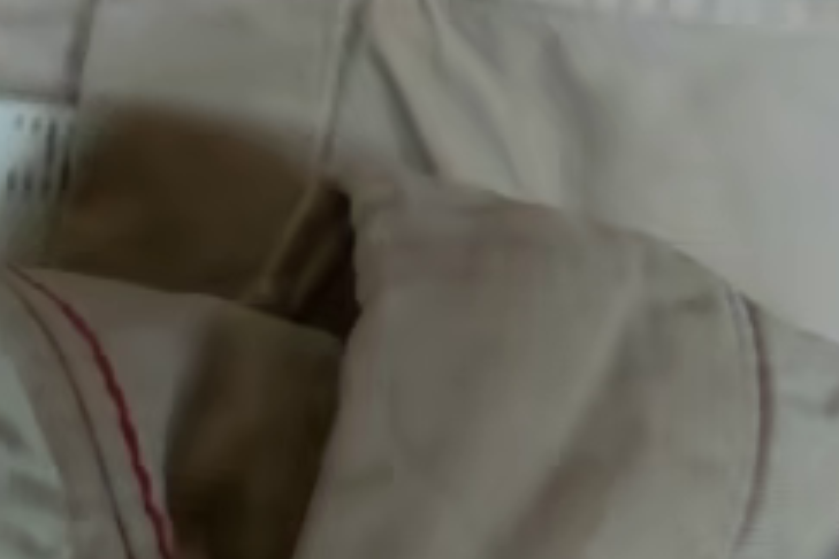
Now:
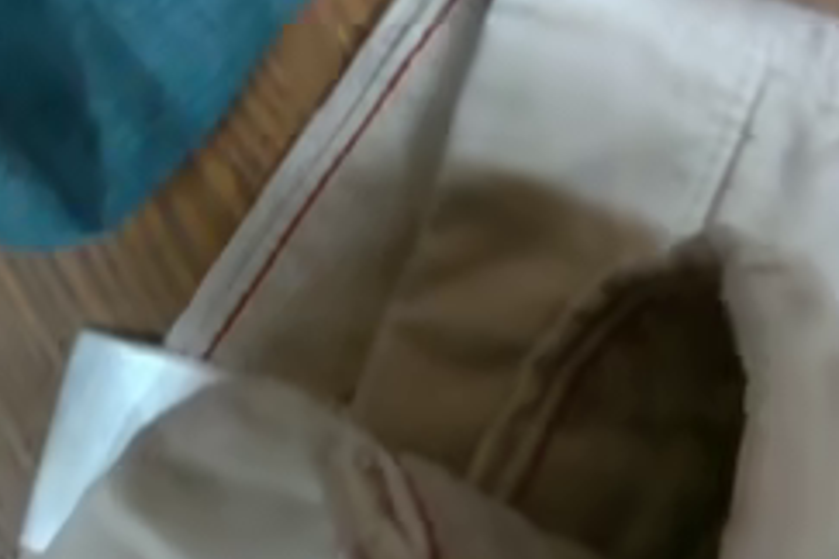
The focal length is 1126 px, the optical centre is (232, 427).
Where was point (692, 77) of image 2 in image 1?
out of view
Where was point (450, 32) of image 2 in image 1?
out of view
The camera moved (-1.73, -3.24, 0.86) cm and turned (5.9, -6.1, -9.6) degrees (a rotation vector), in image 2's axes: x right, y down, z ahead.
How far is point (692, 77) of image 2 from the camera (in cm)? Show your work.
Match in image 1: out of view, so can't triangulate
Estimated depth: about 16.7 cm
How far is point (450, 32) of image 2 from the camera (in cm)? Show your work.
Match in image 1: out of view, so can't triangulate
Estimated depth: about 17.1 cm
